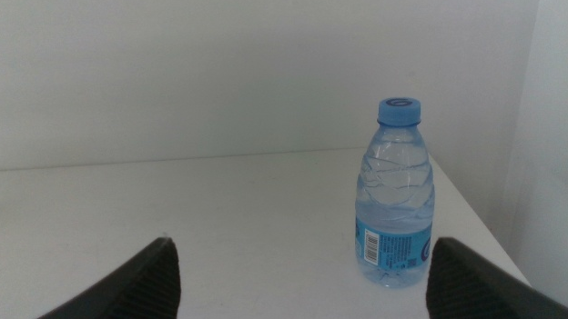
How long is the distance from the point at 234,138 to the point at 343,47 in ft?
0.70

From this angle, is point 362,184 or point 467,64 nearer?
point 362,184

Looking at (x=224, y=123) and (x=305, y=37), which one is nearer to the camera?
(x=305, y=37)

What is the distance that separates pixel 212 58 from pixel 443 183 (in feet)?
1.18

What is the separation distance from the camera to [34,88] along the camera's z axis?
1.973 ft

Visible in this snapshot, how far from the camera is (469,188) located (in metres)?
0.70

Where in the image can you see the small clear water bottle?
(394, 191)

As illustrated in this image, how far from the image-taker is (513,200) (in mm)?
659

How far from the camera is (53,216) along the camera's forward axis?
0.49 metres

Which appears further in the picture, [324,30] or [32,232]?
[324,30]

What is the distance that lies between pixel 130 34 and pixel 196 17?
0.10 meters

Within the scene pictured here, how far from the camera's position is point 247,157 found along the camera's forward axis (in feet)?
2.10

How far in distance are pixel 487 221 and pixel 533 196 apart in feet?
0.46

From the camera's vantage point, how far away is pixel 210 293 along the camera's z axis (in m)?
0.37

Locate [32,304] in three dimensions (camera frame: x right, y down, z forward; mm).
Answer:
(-221, 128, 362)

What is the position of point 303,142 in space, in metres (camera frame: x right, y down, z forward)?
(0.031, -0.027, 0.653)

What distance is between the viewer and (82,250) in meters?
0.43

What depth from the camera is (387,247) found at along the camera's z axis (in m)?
0.35
